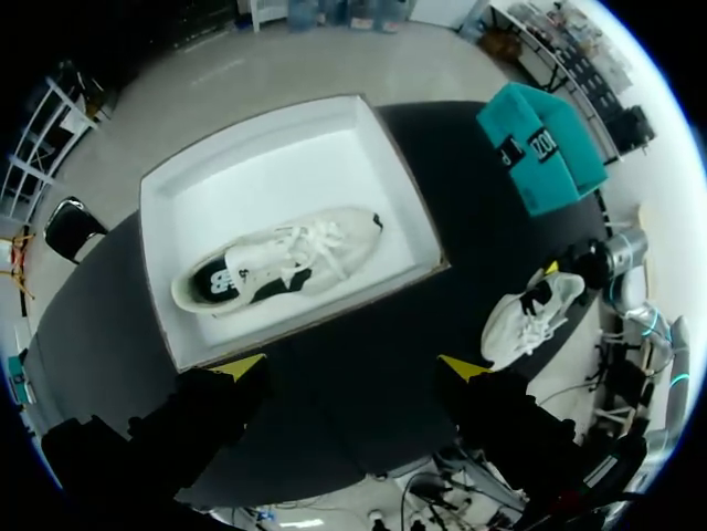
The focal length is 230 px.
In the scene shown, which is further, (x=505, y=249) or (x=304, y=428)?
(x=505, y=249)

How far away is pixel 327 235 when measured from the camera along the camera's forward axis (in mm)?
267

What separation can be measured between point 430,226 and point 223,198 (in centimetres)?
32.8

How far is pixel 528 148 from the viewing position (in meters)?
0.338

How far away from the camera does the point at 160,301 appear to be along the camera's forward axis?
231 millimetres

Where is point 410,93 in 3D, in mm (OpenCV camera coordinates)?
(210, -657, 662)

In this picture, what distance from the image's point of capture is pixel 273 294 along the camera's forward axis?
282 millimetres

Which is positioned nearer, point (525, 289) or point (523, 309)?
point (523, 309)

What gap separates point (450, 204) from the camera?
395 mm

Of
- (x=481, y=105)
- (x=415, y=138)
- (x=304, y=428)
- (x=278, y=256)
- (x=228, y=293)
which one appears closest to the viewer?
(x=278, y=256)

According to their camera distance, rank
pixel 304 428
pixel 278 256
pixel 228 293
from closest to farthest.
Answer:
1. pixel 278 256
2. pixel 228 293
3. pixel 304 428

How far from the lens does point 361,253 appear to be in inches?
12.30

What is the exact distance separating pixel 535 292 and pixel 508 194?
0.743ft

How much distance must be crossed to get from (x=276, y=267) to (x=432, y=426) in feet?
1.316

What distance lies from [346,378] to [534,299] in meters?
0.373

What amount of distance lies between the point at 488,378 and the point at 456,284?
34.7cm

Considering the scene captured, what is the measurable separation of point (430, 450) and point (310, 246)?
457 mm

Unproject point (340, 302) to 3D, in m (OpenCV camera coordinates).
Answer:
(-0.016, 0.039, 0.287)

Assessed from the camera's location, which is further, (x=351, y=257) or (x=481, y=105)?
(x=481, y=105)

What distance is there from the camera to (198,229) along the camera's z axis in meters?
0.326

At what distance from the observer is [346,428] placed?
33.9 cm

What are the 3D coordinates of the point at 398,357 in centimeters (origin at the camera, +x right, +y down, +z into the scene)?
(7.3, 14.2, 36.0)

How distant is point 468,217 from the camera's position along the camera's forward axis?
15.73 inches
